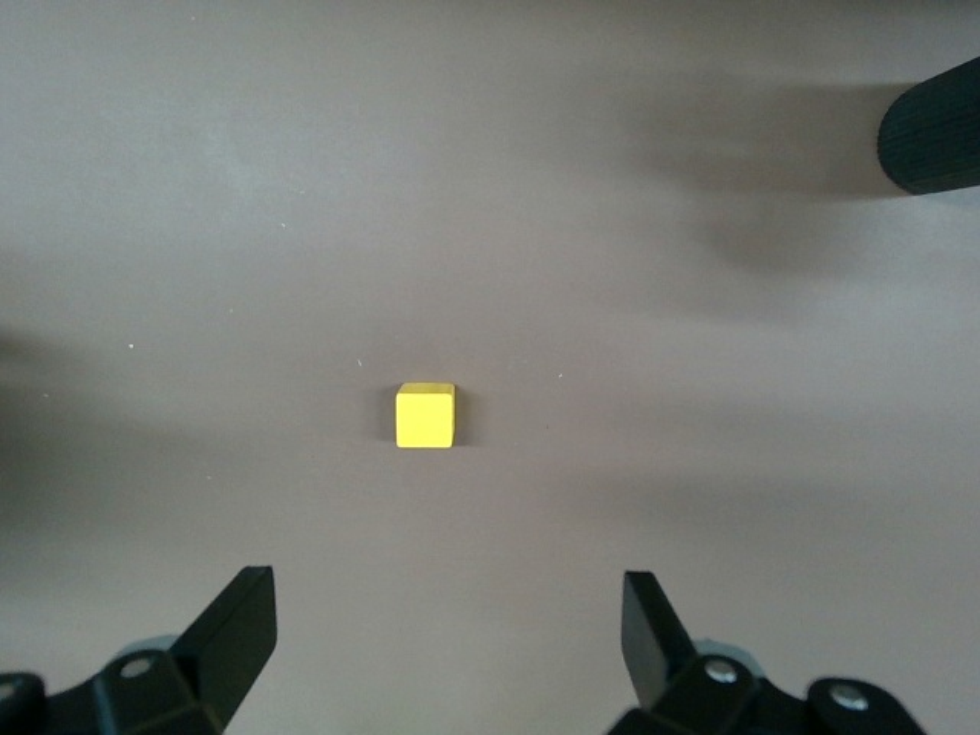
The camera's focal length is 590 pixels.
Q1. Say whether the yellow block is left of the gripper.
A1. Yes.

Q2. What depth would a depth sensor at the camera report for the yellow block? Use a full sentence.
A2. The depth of the yellow block is 0.522m.

